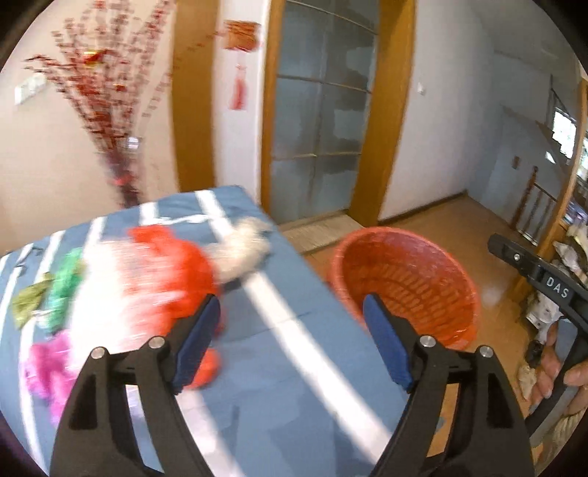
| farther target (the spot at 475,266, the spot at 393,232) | the spot at 475,266 |
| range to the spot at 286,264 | 0.32 metres |
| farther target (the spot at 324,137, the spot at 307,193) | the spot at 307,193 |
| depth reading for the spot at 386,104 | 1.25 metres |
